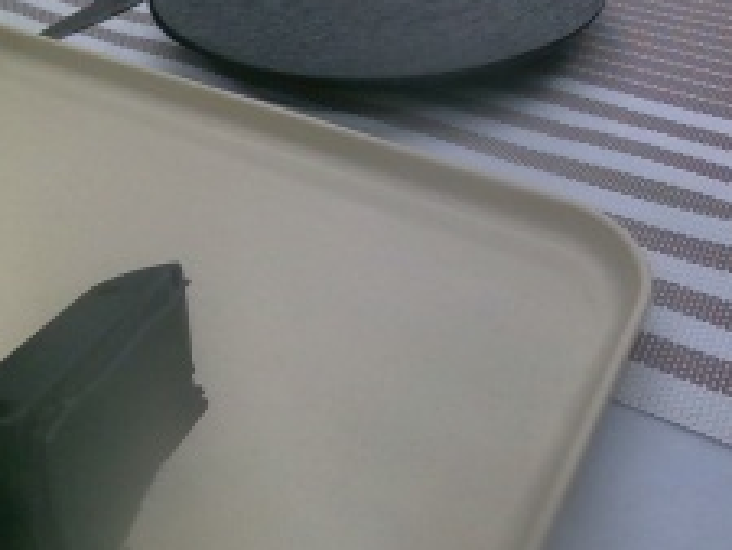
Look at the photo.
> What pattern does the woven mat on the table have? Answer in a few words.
Brown and white stripes
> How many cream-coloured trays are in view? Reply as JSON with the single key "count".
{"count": 1}
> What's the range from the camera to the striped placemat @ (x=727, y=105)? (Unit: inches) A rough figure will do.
10 inches
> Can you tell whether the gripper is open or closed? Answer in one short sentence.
No, there isn't enough of the gripper in view to tell whether it's open or closed.
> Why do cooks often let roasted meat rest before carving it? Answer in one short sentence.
Resting helps the meat keep more of its juices when it is cut.
